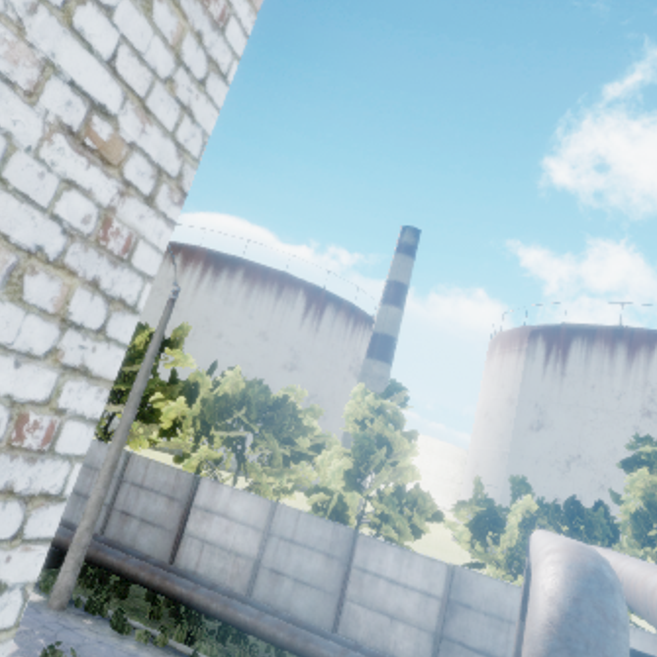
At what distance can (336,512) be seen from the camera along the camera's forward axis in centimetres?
2382

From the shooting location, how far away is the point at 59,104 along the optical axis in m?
3.37

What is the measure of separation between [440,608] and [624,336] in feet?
228

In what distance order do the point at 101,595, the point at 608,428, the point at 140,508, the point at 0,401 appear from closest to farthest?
the point at 0,401 → the point at 101,595 → the point at 140,508 → the point at 608,428

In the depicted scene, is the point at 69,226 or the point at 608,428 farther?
the point at 608,428

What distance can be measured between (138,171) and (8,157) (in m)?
1.07

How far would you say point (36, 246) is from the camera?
350cm

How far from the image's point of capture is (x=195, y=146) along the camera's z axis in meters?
4.69

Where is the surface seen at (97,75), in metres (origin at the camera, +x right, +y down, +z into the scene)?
(-1.41, -1.55, 3.57)

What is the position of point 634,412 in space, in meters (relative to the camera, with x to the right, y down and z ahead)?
(35.63, 8.94, 77.40)

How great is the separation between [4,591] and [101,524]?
820 inches

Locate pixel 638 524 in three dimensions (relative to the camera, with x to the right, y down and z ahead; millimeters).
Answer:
(11215, 6780, 24823)

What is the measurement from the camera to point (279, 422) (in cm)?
2560

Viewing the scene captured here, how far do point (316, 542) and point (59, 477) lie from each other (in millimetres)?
17904

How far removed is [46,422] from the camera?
396cm

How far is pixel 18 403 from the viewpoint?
3.71 metres

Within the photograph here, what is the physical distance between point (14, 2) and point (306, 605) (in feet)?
66.9

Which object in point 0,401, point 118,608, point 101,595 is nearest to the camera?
point 0,401

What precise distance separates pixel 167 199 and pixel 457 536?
21.3m

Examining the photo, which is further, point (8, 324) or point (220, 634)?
point (220, 634)

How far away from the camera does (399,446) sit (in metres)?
23.7

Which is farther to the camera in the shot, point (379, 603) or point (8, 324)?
point (379, 603)

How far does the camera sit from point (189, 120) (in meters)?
4.53
